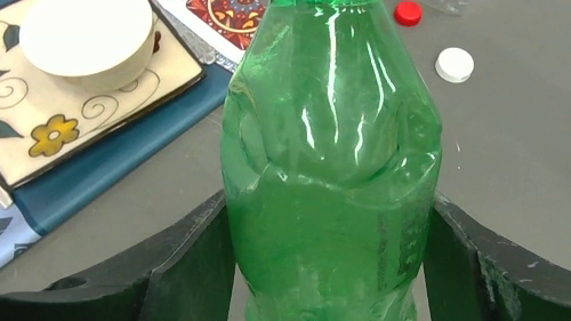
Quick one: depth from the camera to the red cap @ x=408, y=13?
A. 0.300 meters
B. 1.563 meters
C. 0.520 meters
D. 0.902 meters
C.
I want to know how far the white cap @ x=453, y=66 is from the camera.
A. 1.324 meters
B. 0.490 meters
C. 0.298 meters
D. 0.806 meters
B.
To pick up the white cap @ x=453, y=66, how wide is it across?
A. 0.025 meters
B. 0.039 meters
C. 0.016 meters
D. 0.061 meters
B.
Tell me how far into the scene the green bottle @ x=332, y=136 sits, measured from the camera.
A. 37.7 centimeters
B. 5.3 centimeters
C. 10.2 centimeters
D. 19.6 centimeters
C.
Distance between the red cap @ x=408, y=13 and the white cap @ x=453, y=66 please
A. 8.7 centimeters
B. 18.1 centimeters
A.
